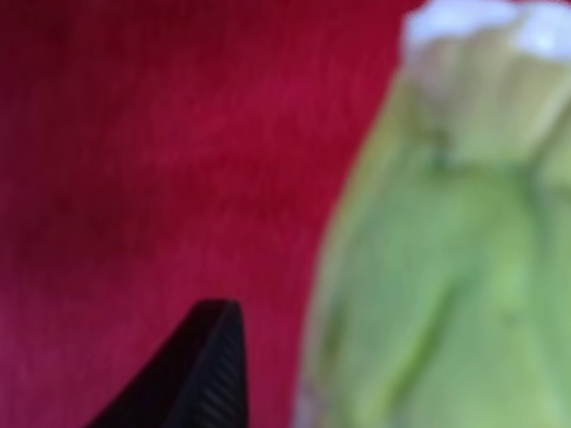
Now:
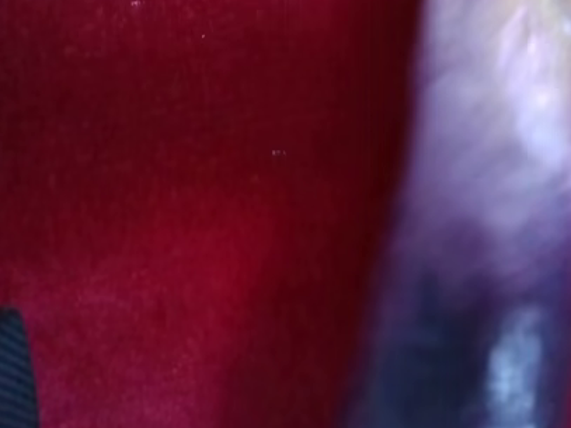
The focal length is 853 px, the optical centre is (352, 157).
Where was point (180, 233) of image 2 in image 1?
out of view
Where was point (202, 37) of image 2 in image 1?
out of view
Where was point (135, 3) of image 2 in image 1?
out of view
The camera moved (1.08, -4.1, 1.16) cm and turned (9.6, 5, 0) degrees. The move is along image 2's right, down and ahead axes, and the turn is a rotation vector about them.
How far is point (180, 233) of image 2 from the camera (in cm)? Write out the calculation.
In image 1: out of view, so can't triangulate
Depth by eye ≈ 18.8 cm
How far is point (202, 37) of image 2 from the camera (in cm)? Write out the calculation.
In image 1: out of view, so can't triangulate
Depth by eye ≈ 17.6 cm
